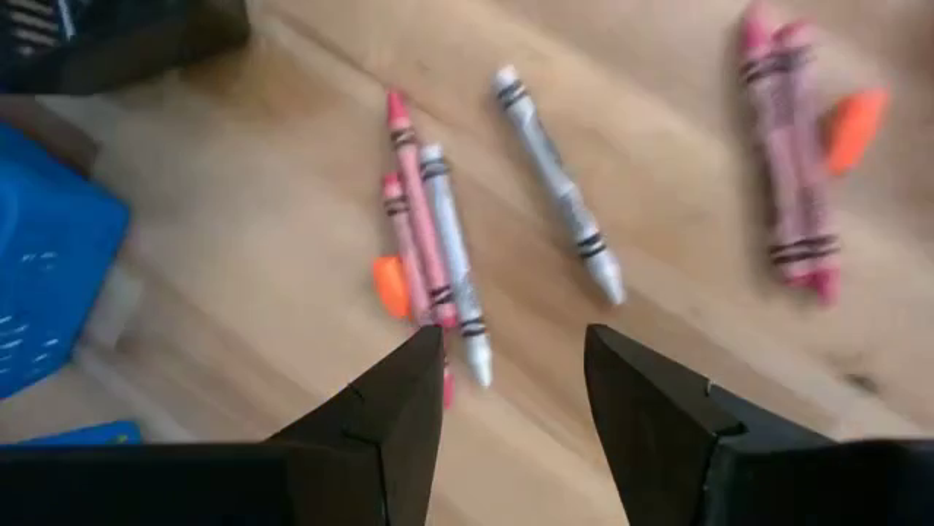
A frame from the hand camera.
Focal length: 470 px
- EE-frame vertical error the grey-white crayon @ (514, 97): Up: 5.2 centimetres
- Image up/down needed from the gripper's centerline for the blue basket @ (63, 218): Up
- TCP to the blue basket @ (63, 218) along tool axis: 7.2 centimetres
- jaw alignment to the pink crayon @ (400, 123): Left: 4.0 centimetres, up: 4.2 centimetres
- fingertip-to-orange stub @ (387, 265) distance: 8.9 centimetres
- required lateral move for the blue basket @ (63, 218): Left
